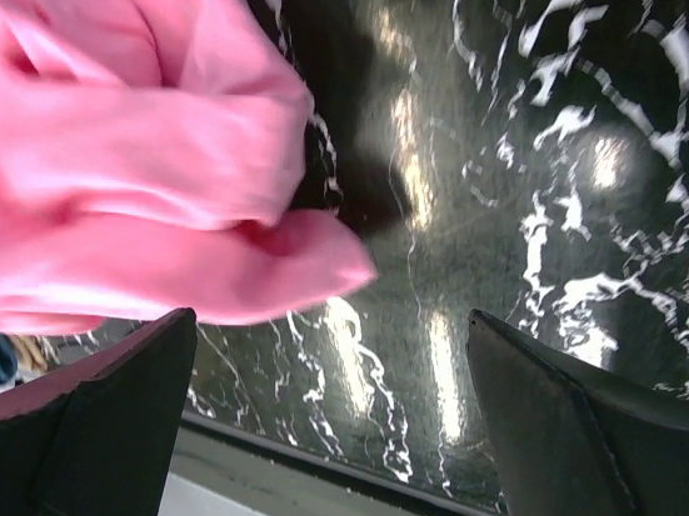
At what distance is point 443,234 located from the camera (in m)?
0.24

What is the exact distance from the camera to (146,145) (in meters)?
0.18

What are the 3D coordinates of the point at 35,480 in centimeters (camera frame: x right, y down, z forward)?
(-4.5, 3.2, 6.9)

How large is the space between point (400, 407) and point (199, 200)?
212mm

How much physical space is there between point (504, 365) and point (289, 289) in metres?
0.12

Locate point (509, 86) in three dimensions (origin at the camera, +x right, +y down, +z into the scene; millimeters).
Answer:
(64, -66, 189)

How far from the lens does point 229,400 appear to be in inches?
17.67

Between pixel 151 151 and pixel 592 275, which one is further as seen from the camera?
pixel 592 275

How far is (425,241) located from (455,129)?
0.06 m

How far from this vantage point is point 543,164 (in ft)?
0.66

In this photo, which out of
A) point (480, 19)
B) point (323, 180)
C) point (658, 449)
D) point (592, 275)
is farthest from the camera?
point (323, 180)

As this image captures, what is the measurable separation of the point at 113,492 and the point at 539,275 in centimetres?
19.6

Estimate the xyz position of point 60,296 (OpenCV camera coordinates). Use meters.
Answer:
(-0.117, 0.016, 0.198)

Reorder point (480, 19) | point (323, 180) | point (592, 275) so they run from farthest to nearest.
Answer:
1. point (323, 180)
2. point (592, 275)
3. point (480, 19)

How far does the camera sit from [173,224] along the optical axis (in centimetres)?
20.3

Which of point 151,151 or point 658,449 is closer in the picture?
point 658,449

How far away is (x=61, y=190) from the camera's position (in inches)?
7.39

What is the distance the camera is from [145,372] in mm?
109

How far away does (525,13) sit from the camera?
17.3 cm

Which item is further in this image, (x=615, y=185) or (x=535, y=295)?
(x=535, y=295)

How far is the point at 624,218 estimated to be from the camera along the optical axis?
19.7 centimetres

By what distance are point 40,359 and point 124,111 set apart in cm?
57.5

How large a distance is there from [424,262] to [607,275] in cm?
8.4
